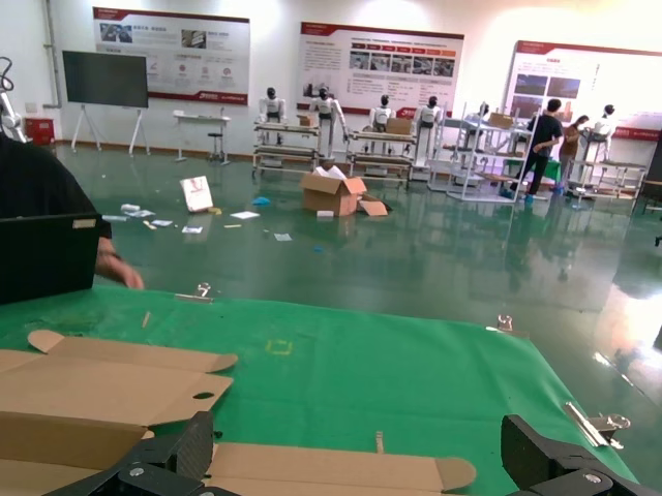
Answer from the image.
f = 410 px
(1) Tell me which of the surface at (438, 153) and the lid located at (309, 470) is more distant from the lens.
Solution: The surface at (438, 153).
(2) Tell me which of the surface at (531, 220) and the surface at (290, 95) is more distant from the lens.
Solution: The surface at (290, 95).
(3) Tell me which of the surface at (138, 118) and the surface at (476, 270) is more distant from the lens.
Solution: The surface at (138, 118).
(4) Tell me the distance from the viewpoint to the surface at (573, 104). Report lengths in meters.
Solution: 5.50 m.
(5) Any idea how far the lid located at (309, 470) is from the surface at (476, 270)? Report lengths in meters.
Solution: 3.08 m.
